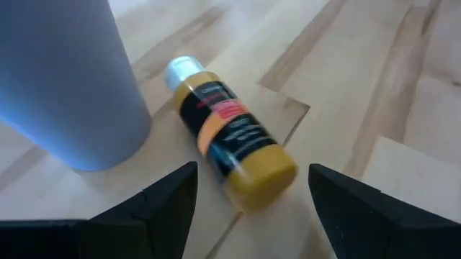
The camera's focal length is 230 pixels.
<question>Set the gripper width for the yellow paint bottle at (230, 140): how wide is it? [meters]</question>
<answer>0.032 m</answer>
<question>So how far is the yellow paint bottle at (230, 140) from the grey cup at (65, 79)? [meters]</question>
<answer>0.069 m</answer>
